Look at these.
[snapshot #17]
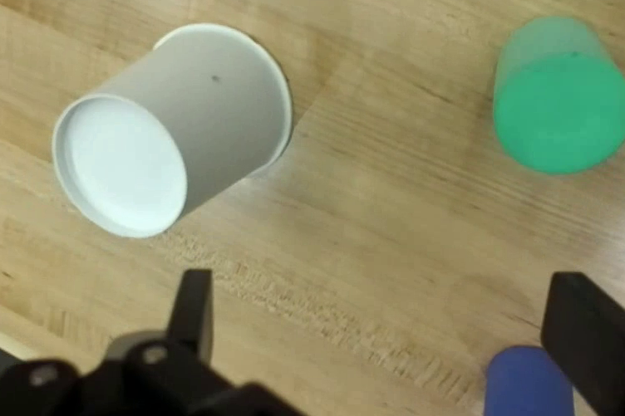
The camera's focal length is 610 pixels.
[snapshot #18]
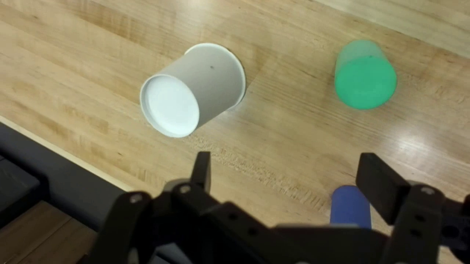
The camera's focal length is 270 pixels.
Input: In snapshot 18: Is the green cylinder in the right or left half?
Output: right
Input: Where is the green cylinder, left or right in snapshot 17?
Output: right
